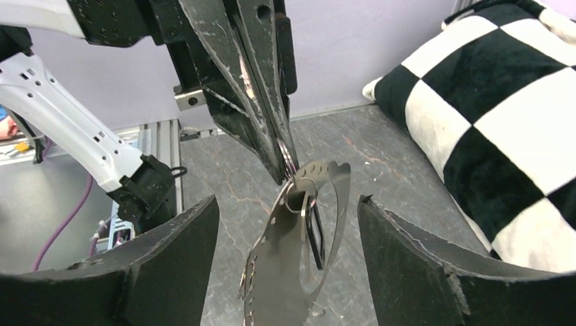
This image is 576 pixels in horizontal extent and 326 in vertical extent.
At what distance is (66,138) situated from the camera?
424 millimetres

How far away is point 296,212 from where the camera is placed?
148mm

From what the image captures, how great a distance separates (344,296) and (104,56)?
642 mm

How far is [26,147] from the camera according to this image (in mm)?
728

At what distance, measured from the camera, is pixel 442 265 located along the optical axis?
71 millimetres

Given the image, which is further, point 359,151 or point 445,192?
point 359,151

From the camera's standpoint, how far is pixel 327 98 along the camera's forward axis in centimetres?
86.5

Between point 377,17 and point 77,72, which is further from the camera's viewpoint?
point 377,17

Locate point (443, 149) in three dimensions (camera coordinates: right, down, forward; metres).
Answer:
(0.276, -0.024, 0.576)

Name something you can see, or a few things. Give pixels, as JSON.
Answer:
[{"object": "keyring", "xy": [278, 287]}]

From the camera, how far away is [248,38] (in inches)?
6.11

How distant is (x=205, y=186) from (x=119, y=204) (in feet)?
0.635

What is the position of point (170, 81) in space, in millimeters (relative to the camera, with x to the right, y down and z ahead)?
(-263, -183, 736)

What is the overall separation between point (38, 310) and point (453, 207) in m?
0.657

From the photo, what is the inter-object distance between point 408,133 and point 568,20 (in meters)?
0.337

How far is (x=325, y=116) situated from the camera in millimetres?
805

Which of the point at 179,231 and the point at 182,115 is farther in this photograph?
the point at 182,115

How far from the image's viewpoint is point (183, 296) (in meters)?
0.100
